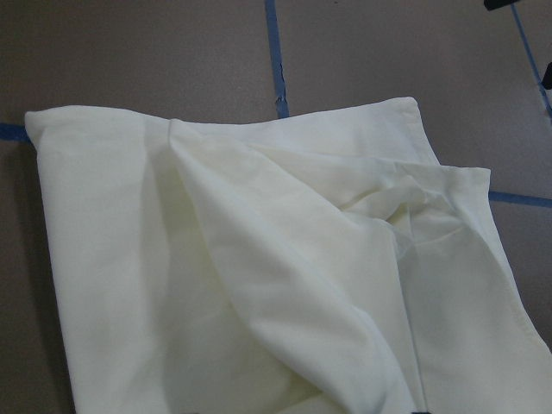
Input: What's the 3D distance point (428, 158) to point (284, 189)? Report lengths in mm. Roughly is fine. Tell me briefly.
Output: I'd say 172 mm.
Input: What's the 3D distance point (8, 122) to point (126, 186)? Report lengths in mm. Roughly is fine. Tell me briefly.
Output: I'd say 72 mm.
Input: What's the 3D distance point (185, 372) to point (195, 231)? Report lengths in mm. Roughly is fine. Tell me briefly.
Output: I'd say 74 mm.
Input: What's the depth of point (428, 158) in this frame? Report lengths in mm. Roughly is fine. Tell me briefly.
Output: It's roughly 365 mm from the lens.
